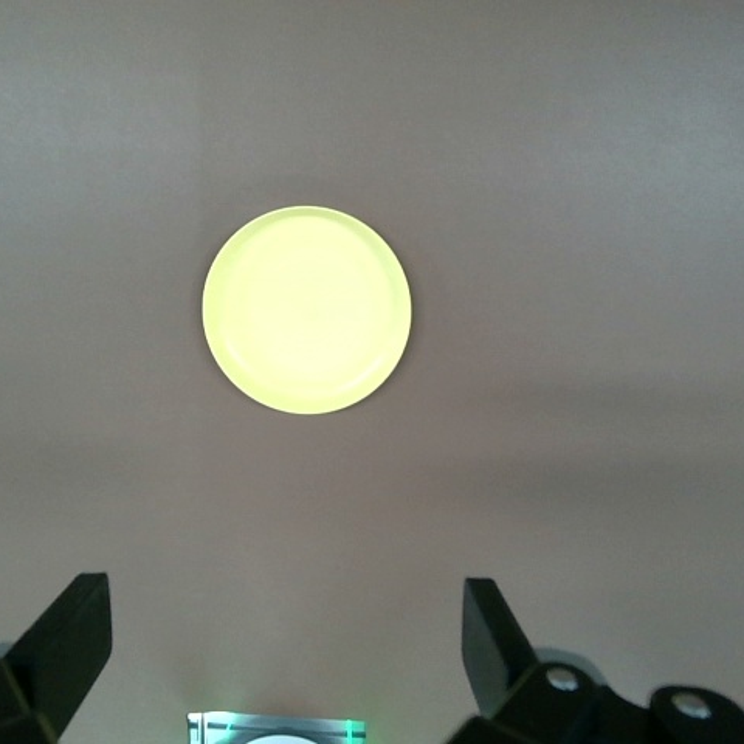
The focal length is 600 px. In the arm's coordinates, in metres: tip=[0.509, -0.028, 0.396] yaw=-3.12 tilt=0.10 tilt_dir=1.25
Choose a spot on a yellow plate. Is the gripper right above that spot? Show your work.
Yellow plate: at (306, 306)
Spot straight below the gripper: (330, 349)
Error right in the picture ≈ -0.022 m
Error up in the picture ≈ 0.039 m
Picture right, in the arm's axes = (cos(yaw), sin(yaw)) = (cos(-3.12), sin(-3.12)) = (-1.000, -0.022)
Picture up, in the arm's axes = (-sin(yaw), cos(yaw)) = (0.022, -1.000)
Move = error right × picture right + error up × picture up = -0.022 × (-1.000, -0.022) + 0.039 × (0.022, -1.000) = (0.023, -0.039) m
Goal = tip + move = (0.509, -0.028) + (0.023, -0.039) = (0.532, -0.067) m
Length of the move = √(0.023² + (-0.039)²) = 0.045 m
Lined up (within 0.02 m)? 0.045 ≥ 0.02, so no
